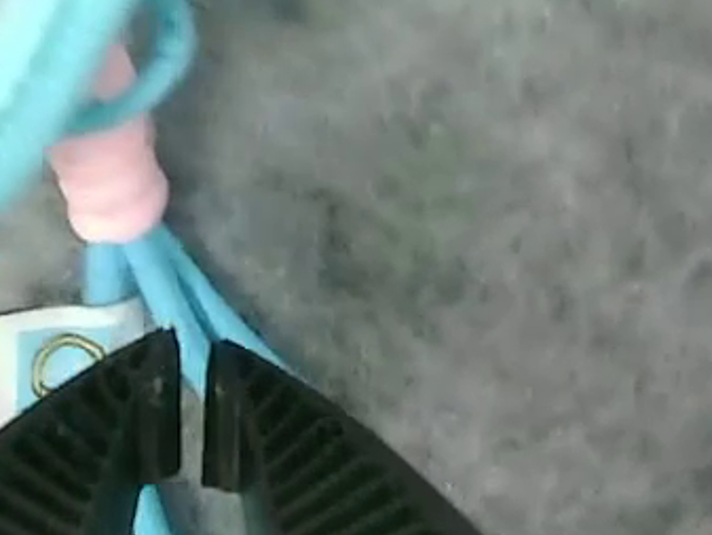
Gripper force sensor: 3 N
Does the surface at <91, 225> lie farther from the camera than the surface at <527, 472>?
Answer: nope
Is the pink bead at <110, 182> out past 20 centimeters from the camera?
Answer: nope
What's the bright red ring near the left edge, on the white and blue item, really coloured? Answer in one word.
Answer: Gold
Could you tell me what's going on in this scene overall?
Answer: A dark, ridged two-fingered gripper reaches in from the bottom over a mottled grey surface. On the left, light blue cords run through a soft-looking pink piece. Beside them is a flat white and blue item with a gold-coloured ring on it.
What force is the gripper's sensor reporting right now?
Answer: The gripper's force sensor reads 3 N.
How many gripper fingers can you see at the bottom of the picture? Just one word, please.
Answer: Two
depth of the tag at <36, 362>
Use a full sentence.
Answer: The tag at <36, 362> has a depth from the camera of 15.4 centimeters.
